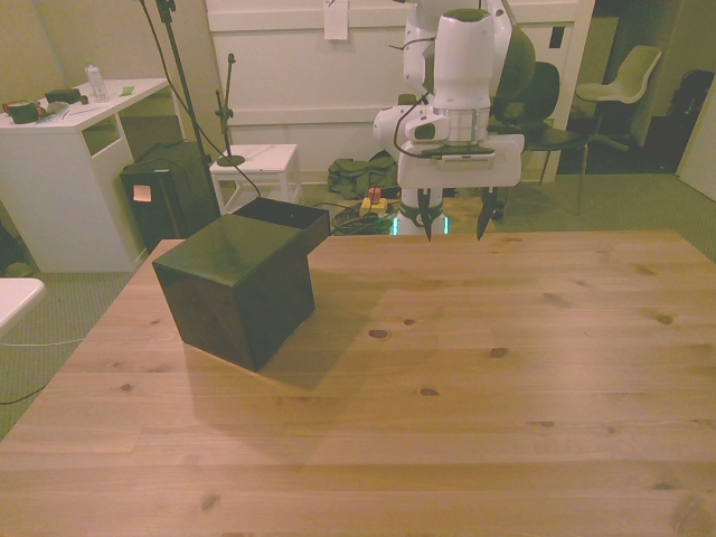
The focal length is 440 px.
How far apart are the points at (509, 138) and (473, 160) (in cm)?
6.2
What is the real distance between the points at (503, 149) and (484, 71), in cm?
12.2
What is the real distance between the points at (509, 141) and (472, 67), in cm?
12.9
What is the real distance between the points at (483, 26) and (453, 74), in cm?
6.9
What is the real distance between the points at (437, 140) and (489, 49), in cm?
13.7
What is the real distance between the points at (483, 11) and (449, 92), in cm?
11.1
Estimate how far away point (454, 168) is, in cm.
69.7
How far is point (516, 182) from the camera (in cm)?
70.0
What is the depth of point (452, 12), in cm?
60.7
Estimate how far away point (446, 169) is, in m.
0.698
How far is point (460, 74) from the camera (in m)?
0.613
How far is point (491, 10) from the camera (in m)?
0.745
